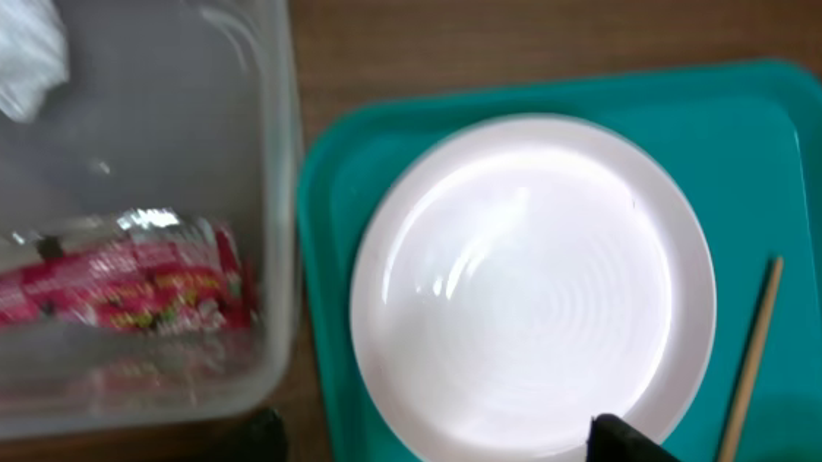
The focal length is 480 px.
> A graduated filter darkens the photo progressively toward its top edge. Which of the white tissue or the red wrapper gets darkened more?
The white tissue
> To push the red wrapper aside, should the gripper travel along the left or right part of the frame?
Left
